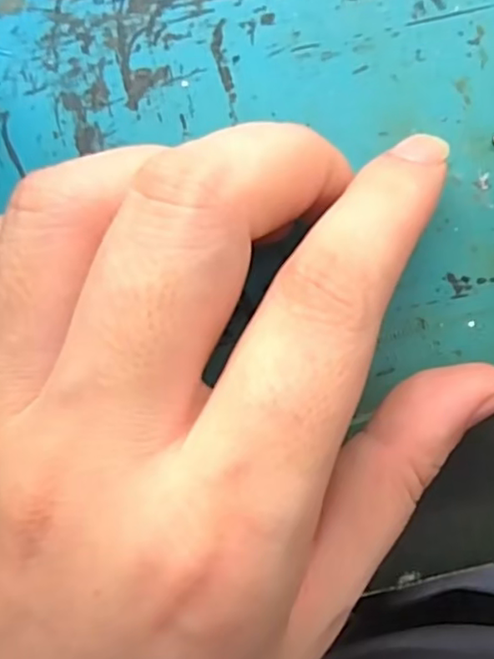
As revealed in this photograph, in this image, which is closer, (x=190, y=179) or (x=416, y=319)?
(x=190, y=179)

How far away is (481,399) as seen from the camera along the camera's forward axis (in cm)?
11.6

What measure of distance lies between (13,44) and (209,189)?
3.11 inches

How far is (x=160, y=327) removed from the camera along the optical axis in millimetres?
89

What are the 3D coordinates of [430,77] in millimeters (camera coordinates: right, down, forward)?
(42, -57, 131)

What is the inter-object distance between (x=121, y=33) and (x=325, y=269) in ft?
0.264

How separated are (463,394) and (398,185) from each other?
0.043 metres

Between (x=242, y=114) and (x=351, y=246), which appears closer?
(x=351, y=246)

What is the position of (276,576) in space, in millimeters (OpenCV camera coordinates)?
(5, 36, 89)

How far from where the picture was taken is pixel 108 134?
13.9 cm

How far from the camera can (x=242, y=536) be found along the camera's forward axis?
8.6 centimetres

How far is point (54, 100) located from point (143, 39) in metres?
0.024

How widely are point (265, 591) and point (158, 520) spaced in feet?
0.062

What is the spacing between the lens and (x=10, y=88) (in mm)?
140

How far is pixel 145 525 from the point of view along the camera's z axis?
0.282 ft

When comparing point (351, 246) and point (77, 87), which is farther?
point (77, 87)

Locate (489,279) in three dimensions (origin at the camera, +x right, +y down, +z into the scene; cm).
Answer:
(5.6, -1.1, 13.4)

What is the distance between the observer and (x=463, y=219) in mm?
133

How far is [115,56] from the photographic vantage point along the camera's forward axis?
0.138 m

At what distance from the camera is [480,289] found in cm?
13.4
